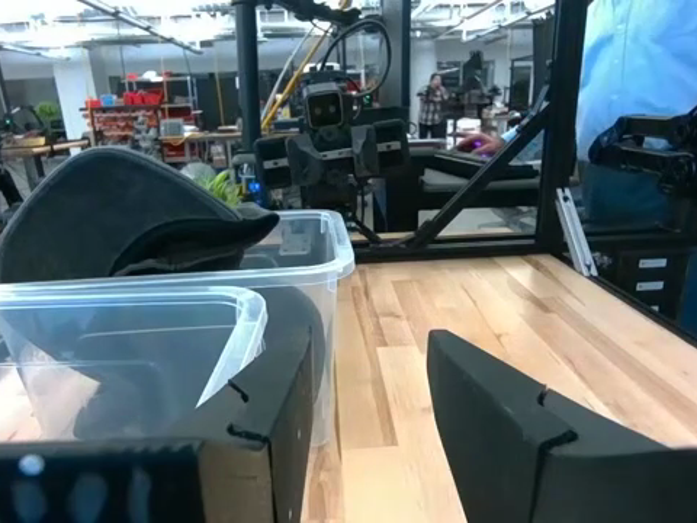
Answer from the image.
Give me the depth of the point at (249,289). [metres] Tell me briefly.
Answer: Its depth is about 0.273 meters.
is the point at (426,459) more distant from the lens than the point at (99,315)
Reply YES or NO.
Answer: YES
What distance separates the point at (465,365) from the camera in metres? Tell me briefly.
Answer: The camera is 0.086 meters from the point at (465,365).
I'd like the distance from the camera to the point at (549,130). [metres] Tell me briefly.
Answer: Estimated at 0.674 meters.
how far past the point at (118,294) is the point at (121,207), depth-wise
[metres] Tell me briefly.
Answer: Around 0.072 meters, I think.
How far apart, point to point, are the point at (465,365) and the point at (549,130) in metres? Tell me briefly.
Answer: Somewhere around 0.676 meters.
